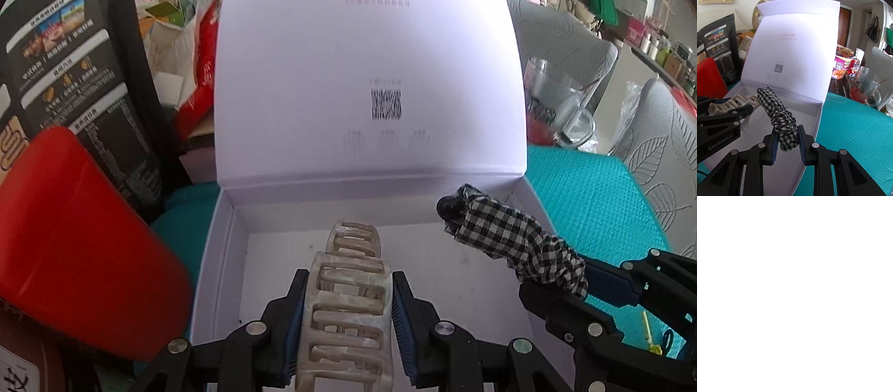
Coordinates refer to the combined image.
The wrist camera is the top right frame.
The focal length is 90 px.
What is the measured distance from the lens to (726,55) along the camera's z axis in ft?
0.70

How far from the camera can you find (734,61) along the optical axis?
248 millimetres

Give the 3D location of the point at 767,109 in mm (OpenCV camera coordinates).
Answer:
(-35, 15, 114)

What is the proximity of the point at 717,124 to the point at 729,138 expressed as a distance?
0.03 m

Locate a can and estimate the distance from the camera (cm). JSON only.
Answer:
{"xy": [854, 66], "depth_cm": 33.9}

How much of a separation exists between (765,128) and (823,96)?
139 millimetres

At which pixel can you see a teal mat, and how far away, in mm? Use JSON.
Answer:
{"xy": [858, 129], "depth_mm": 185}

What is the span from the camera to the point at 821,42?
0.17 meters

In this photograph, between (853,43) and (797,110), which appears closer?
(797,110)

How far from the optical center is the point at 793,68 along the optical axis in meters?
0.18

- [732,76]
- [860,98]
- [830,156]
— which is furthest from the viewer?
[732,76]

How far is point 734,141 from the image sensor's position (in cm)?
15.9

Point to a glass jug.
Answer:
[864, 86]

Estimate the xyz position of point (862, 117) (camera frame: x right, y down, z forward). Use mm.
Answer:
(190, 50, 206)

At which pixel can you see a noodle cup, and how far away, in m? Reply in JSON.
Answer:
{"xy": [841, 68], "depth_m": 0.305}

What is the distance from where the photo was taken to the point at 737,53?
0.784 feet

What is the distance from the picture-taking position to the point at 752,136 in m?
0.17

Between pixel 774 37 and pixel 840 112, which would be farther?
pixel 840 112

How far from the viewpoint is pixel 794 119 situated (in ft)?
0.35

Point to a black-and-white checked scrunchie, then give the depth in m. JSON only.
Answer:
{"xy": [778, 111], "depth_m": 0.107}

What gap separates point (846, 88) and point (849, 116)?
14.9 cm

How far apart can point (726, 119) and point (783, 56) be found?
163 millimetres
